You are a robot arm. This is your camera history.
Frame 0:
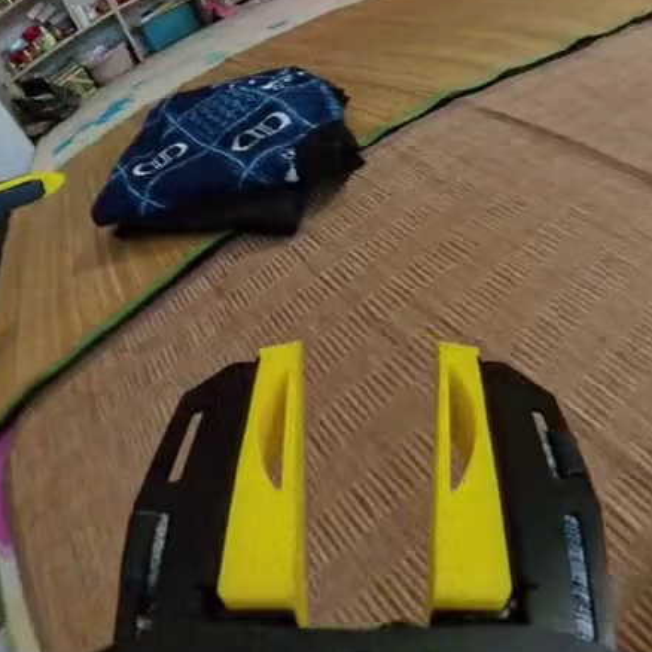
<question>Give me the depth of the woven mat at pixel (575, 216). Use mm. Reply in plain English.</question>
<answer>292 mm.</answer>
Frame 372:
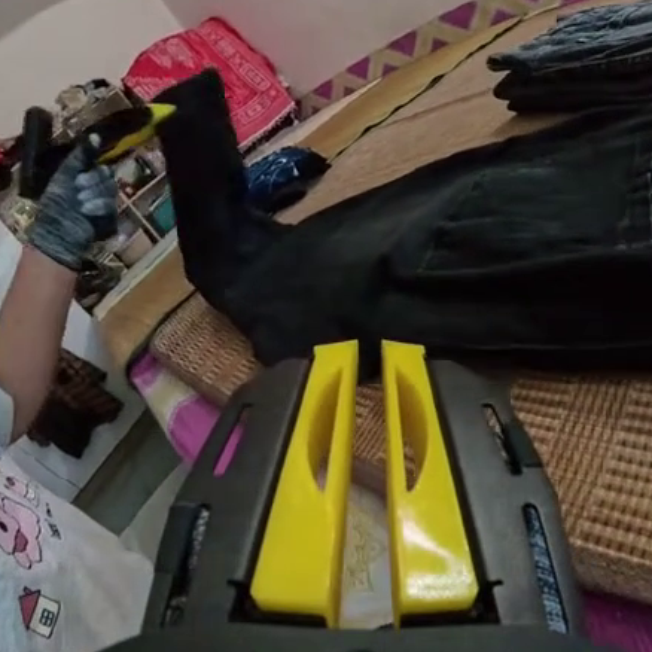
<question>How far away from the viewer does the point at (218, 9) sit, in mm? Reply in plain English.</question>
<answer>2899 mm or so.</answer>
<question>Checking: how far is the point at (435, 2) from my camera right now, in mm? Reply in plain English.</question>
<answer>I'd say 1950 mm.</answer>
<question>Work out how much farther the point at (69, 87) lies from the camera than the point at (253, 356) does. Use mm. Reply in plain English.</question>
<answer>Around 2221 mm deeper.</answer>
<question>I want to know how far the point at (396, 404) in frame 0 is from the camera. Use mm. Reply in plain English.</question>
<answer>Somewhere near 247 mm.</answer>
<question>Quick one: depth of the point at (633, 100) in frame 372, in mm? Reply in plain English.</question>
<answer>Maybe 356 mm.</answer>
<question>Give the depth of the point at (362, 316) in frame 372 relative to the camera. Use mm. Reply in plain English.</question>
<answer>Roughly 361 mm.</answer>
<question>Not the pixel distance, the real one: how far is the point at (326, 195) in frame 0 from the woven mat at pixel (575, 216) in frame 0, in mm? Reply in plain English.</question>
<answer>About 231 mm.</answer>
